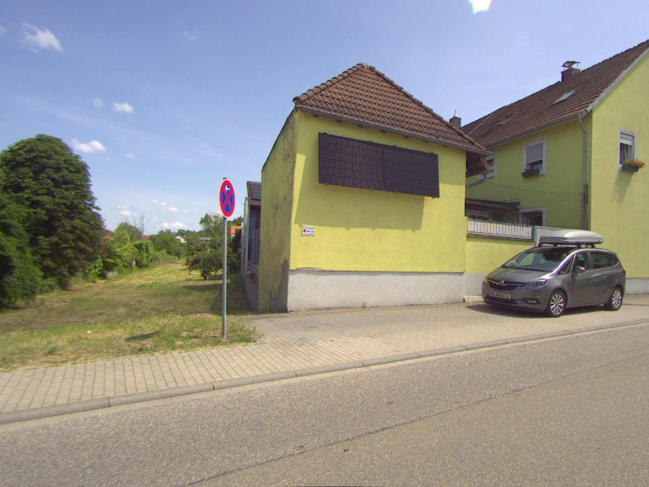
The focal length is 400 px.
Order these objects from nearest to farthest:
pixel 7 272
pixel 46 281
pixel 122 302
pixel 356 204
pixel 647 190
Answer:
pixel 356 204 → pixel 647 190 → pixel 7 272 → pixel 122 302 → pixel 46 281

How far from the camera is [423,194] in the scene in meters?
10.5

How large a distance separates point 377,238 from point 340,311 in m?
2.00

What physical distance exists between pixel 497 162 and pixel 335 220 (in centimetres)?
1164

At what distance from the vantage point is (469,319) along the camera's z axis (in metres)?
8.24

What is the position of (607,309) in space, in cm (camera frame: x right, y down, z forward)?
(724, 164, 997)

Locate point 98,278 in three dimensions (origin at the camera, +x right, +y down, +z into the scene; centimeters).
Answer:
(-2435, 367, 4398)

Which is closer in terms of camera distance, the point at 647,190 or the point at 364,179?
the point at 364,179

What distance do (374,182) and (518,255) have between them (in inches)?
190

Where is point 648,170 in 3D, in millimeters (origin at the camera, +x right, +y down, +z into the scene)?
(12641, -2740, 15157)

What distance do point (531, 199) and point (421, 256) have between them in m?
8.17

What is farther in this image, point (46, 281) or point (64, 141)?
point (64, 141)

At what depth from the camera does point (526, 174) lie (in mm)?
16163

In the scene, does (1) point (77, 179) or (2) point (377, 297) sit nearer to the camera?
(2) point (377, 297)

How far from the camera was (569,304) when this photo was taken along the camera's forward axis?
10499 mm

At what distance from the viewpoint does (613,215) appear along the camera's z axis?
14.2 meters

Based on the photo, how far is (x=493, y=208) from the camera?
17.1 m

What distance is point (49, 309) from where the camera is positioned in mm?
21532

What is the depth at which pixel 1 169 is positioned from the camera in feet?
104

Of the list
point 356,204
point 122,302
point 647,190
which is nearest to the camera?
point 356,204

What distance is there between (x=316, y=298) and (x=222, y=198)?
3751mm

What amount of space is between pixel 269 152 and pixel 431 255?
6.00 meters

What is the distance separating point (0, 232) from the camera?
2055 centimetres
